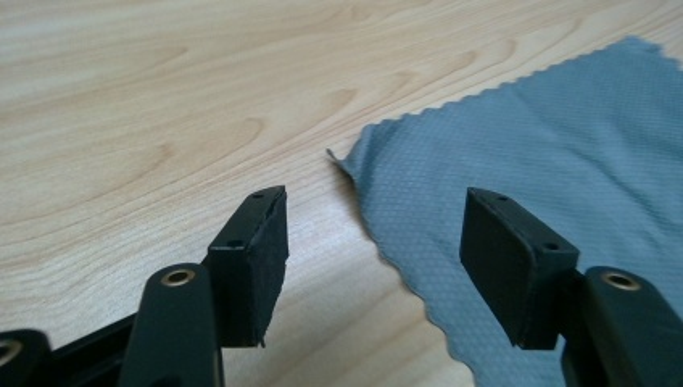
- Would the grey cloth at 550,153 be more than 13 centimeters from the camera in this shot? (yes/no)
- yes
- Depth-wise, the point at 158,303 or the point at 577,145: which comes first?
- the point at 158,303
- Give me the depth of the point at 611,242.
- about 15.1 centimeters
- Depth of the point at 361,73 from the viewer?
- about 19.0 centimeters
- How far are the grey cloth at 550,153 and the point at 611,242 from each other?
- about 4.9 centimeters
- I'd like to know which is nearer the camera: the point at 477,324 or the point at 198,126.
- the point at 477,324
